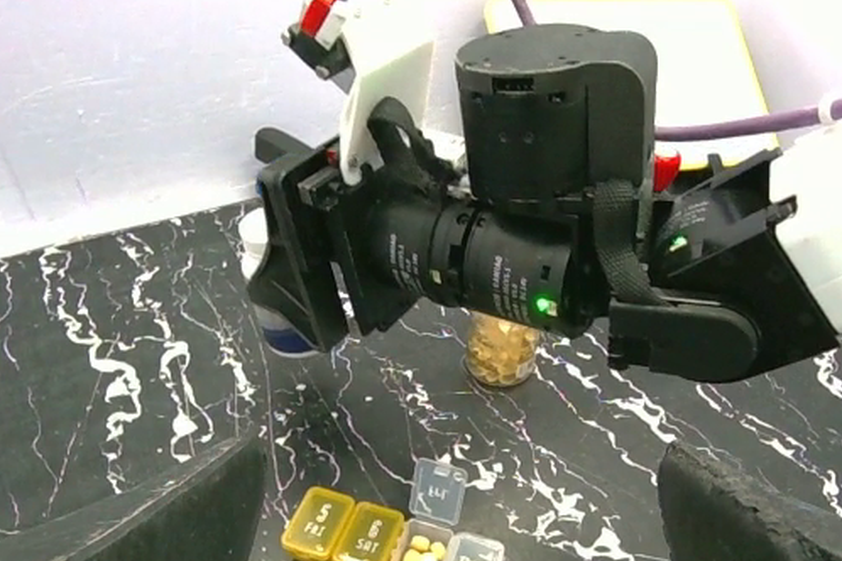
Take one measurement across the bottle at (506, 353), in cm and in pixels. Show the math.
Actual size ≈ 4.7 cm
Edges: (468, 346), (534, 359)
Size in pixels = √((534 − 468)² + (359 − 346)²) = 67 px
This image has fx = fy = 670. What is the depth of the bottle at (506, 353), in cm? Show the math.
Depth = focal length × actual size / size in pixels = 670 × 4.7 / 67 = 47.0 cm
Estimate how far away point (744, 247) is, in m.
0.225
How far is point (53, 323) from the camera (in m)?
0.493
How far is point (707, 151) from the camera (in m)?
0.683
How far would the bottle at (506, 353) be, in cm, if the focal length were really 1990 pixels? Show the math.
Depth = focal length × actual size / size in pixels = 1990 × 4.7 / 67 = 139.6 cm
